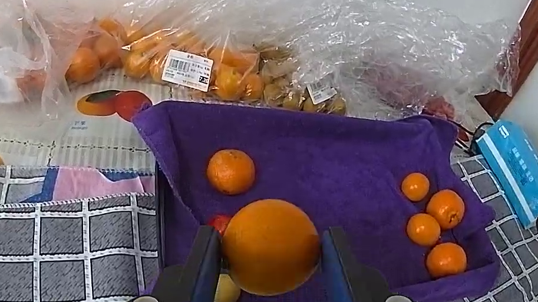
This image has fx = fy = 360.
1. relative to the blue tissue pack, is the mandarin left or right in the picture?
Left.
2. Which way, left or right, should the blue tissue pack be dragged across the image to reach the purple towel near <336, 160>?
Left.
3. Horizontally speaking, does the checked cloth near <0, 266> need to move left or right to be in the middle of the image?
Right.
